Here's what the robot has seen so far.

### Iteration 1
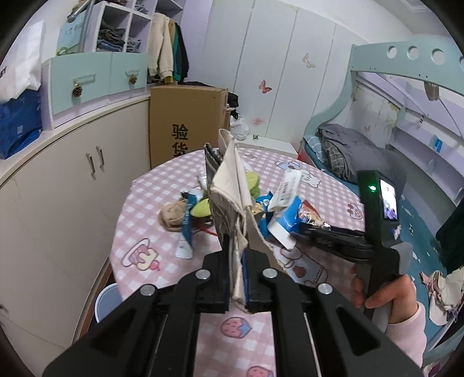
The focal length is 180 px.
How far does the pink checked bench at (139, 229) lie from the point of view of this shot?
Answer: 23.8 cm.

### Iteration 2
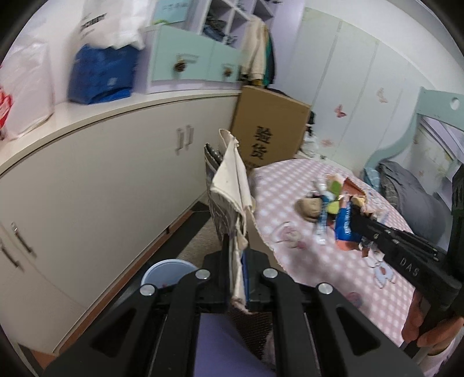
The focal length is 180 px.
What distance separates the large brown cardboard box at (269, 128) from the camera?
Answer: 105.1 cm.
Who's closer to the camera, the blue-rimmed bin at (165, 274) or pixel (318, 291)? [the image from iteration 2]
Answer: Pixel (318, 291).
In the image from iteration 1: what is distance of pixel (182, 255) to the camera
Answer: 21.8 cm.
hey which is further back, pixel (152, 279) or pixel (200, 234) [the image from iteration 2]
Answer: Pixel (200, 234).
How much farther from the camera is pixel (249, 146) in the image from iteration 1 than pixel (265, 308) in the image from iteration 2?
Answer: 139.1 cm.
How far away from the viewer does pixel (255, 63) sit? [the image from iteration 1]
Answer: 128.5 cm.
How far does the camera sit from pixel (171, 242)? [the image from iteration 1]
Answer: 23.3 cm.
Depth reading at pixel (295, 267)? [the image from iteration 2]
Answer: 20.9 cm.
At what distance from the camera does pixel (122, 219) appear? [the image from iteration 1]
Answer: 24.4 cm.
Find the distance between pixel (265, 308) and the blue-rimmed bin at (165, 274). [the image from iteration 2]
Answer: 72.0 cm.
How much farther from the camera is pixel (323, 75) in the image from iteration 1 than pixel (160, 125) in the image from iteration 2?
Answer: 68.9 cm.
